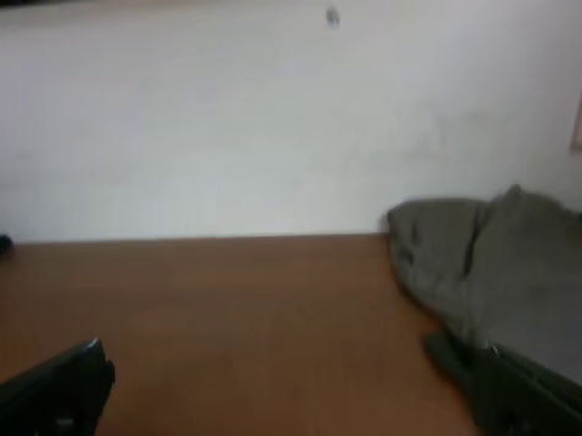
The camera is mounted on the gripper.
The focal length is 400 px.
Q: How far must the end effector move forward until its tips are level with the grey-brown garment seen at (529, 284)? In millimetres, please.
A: 287 millimetres
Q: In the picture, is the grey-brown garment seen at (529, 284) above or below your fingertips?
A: above
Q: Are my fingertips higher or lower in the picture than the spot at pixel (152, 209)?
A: lower
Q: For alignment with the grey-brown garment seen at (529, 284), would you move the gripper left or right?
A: right
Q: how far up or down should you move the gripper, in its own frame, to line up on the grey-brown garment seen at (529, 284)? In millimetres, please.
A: down: 172 millimetres
